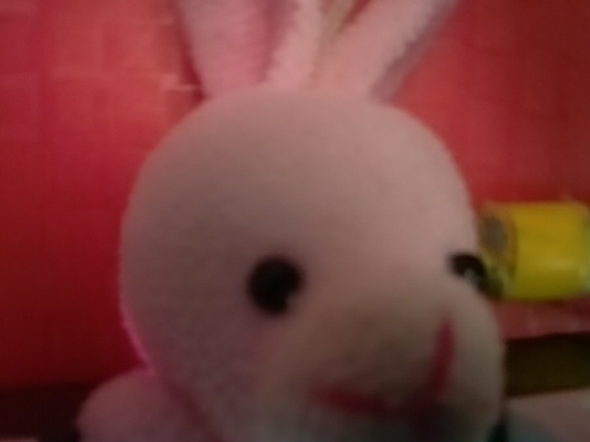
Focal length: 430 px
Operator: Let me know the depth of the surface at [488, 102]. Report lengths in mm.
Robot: The surface at [488, 102] appears at a camera distance of 65 mm.
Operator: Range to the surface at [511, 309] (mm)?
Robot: The surface at [511, 309] has a depth from the camera of 62 mm.
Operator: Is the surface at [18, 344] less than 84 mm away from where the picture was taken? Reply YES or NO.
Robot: YES
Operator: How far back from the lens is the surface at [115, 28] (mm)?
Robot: In this image, the depth of the surface at [115, 28] is roughly 56 mm.
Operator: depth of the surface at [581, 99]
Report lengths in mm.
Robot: In camera coordinates, the surface at [581, 99] has a depth of 67 mm.
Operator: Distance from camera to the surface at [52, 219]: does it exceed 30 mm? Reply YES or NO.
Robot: YES
